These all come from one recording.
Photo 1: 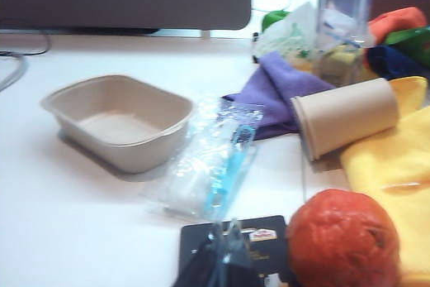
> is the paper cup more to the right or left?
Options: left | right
right
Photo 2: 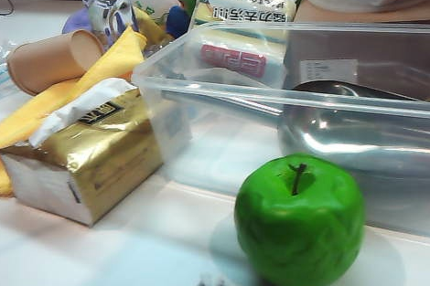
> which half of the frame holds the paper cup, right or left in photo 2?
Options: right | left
left
